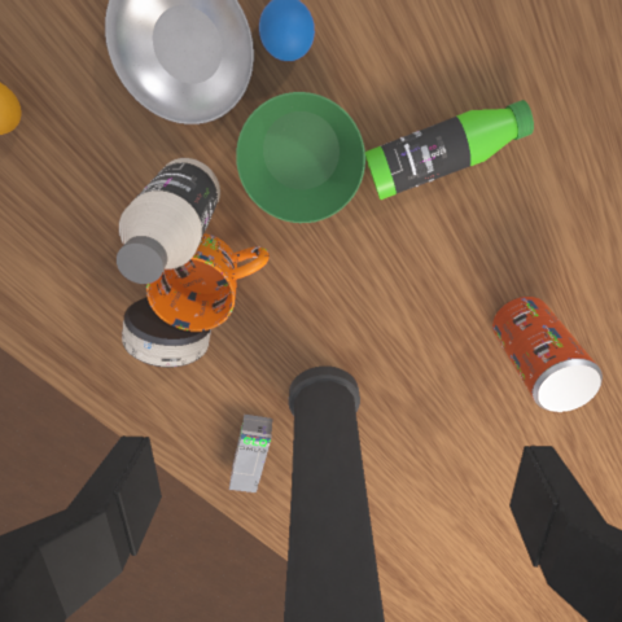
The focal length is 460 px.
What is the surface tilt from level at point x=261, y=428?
Approx. 90 deg.
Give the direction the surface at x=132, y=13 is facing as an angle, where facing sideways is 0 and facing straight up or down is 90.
Approx. 54 deg.
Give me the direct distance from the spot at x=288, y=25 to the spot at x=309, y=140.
Approx. 3.8 in.
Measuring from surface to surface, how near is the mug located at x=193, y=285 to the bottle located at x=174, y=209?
Approx. 0.4 in.
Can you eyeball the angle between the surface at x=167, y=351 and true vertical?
Approx. 77 deg.
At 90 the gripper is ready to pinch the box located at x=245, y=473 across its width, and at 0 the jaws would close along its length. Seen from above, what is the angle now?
Approx. 76 deg.
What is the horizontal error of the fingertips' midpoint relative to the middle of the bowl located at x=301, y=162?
Approx. 0.6 in.
